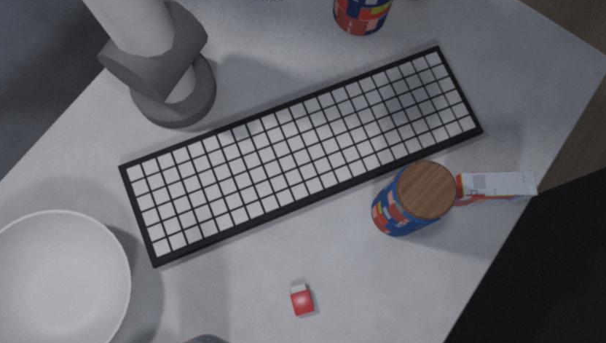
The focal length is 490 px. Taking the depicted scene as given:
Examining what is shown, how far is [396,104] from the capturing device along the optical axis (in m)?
0.61

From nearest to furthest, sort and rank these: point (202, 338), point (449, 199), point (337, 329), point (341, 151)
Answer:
point (449, 199)
point (202, 338)
point (337, 329)
point (341, 151)

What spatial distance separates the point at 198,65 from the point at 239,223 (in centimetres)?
19.9

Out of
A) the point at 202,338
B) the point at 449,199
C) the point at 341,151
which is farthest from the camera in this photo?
the point at 341,151

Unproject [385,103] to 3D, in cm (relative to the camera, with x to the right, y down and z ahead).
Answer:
(10.4, -8.6, 61.5)

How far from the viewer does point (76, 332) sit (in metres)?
0.54

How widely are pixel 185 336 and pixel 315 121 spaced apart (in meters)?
0.29

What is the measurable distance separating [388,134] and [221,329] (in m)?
0.30

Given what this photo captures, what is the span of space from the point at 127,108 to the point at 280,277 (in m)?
0.28

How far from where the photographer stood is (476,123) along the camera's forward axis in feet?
2.02

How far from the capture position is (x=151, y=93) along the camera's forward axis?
1.671ft

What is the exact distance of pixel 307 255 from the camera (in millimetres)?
581

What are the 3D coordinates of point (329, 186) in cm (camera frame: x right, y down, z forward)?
(3.2, 1.8, 58.8)

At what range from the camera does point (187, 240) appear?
0.57 metres

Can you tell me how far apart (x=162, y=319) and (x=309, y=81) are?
0.34 metres

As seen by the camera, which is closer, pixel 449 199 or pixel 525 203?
pixel 449 199

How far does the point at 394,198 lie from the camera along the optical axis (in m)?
0.48

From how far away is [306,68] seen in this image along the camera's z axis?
64.0cm

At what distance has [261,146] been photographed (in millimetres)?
594

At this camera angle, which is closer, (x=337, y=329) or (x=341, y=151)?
(x=337, y=329)

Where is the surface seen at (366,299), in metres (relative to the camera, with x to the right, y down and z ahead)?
(0.074, 0.150, 0.572)

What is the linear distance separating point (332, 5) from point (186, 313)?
0.44 meters
